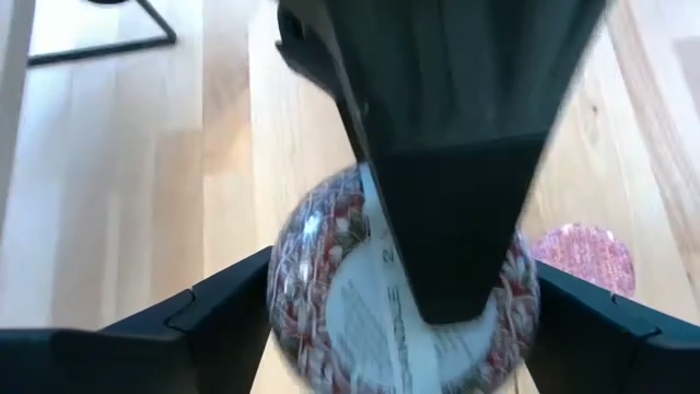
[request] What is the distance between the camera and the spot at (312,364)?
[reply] Approximately 7.0 centimeters
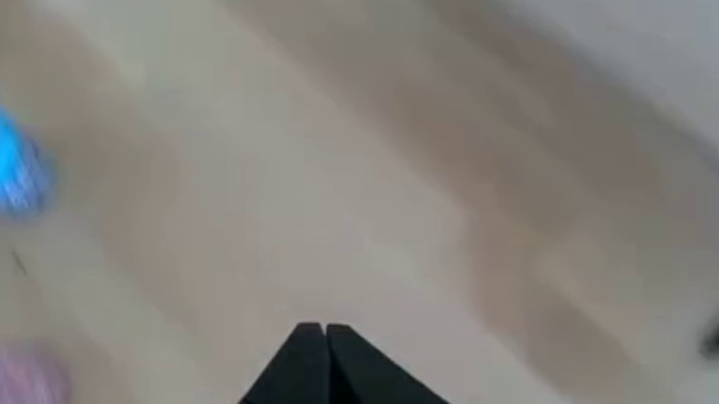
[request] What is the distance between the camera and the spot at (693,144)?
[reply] Approximately 42.3 centimeters
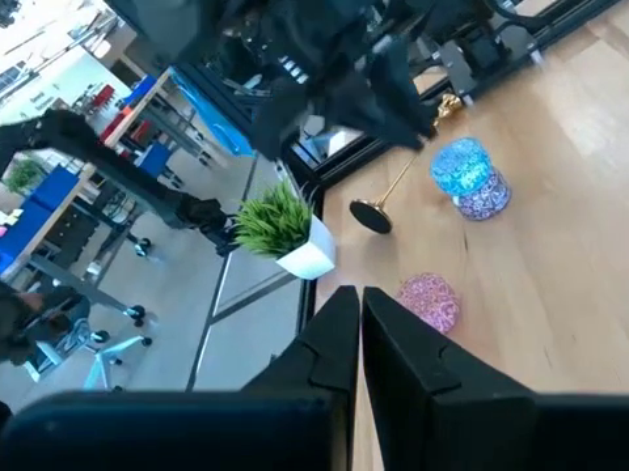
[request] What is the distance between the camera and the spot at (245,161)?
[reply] Approximately 413.8 centimeters
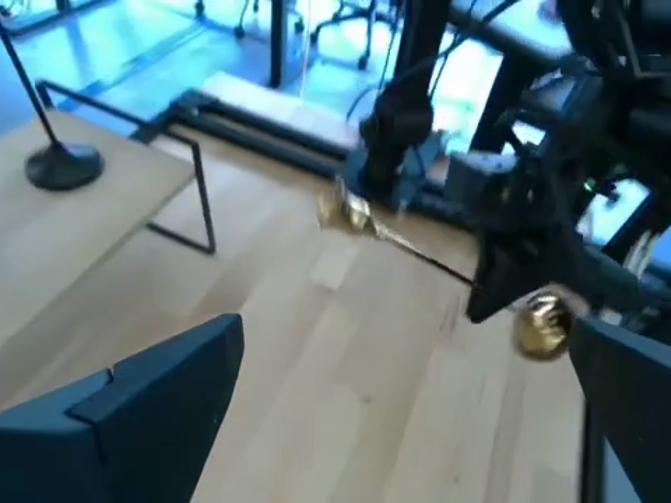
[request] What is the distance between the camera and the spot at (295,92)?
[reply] Approximately 237.8 centimeters
